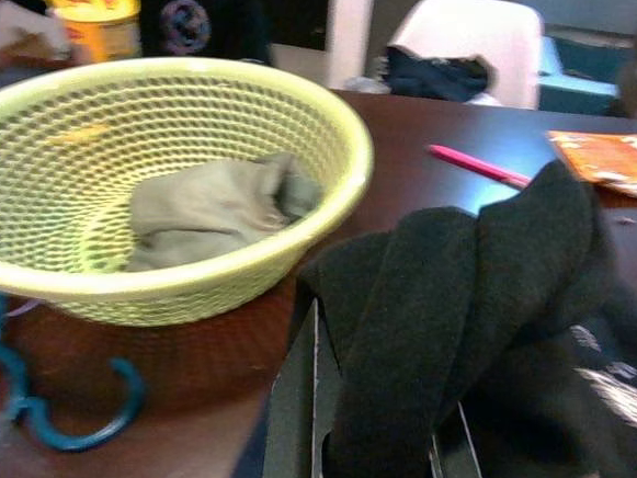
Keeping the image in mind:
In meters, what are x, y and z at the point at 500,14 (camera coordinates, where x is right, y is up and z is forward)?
(0.386, 0.476, 0.944)

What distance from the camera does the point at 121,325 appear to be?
0.325 m

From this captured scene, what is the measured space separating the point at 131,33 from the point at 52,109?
21.0 cm

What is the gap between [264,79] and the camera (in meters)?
0.424

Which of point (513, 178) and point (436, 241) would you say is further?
point (513, 178)

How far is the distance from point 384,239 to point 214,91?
0.397 meters

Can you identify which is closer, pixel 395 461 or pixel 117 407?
pixel 395 461

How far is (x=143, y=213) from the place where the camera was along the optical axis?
0.400m

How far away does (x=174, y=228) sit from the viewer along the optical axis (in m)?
0.386

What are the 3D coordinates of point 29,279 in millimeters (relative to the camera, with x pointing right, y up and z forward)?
(-147, -20, 225)

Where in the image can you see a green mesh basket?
(151, 188)

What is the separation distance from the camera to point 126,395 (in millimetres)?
286

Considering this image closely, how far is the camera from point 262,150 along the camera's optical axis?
0.452 meters

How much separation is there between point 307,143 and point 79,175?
0.212 metres

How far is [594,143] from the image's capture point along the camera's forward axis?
0.573 meters

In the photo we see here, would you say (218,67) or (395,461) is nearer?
(395,461)

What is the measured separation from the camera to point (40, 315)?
33.1cm

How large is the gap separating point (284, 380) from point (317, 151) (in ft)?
1.117
